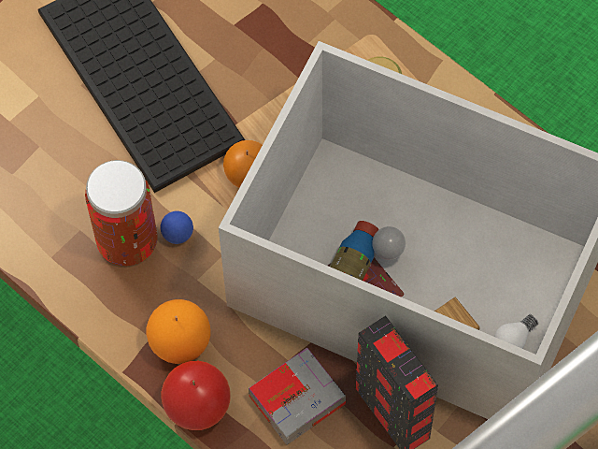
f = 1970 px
Query: How much distance separates the camera from the bulb at column 517, row 331? (in m) Format: JSON
Result: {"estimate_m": 2.30}
Query: The ball at column 389, row 242 — depth? (in m) Format: JSON
Result: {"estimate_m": 2.33}
Query: Would you say the box at column 395, row 384 lies more than 0.9 metres from where the camera is? Format: JSON
Result: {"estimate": true}
